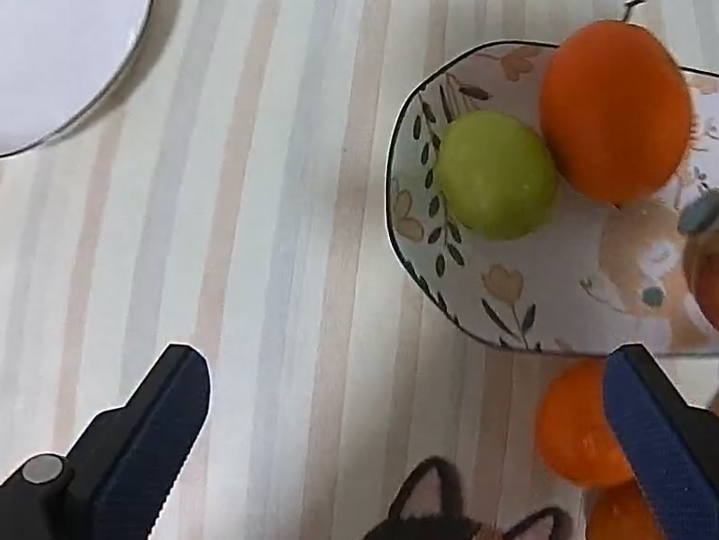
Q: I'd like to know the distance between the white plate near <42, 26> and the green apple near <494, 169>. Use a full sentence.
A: The distance of the white plate near <42, 26> from the green apple near <494, 169> is about 297 millimeters.
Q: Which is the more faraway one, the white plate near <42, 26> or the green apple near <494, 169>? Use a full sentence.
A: Of the white plate near <42, 26> and the green apple near <494, 169>, the one sitting further away is the white plate.
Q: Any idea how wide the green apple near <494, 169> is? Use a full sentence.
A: The real width of the green apple near <494, 169> is roughly 54 millimeters.
